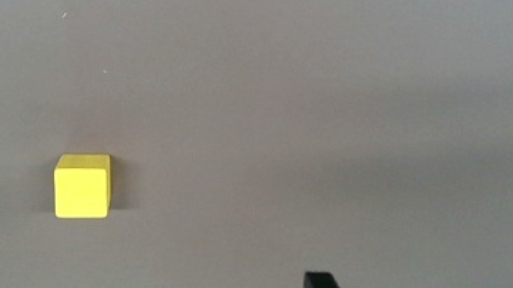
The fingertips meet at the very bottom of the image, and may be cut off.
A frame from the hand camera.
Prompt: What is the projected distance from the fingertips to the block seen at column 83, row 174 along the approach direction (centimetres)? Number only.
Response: 35.7

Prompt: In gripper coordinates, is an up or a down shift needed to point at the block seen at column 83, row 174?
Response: down

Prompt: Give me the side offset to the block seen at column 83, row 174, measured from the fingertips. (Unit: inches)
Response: left by 3.2

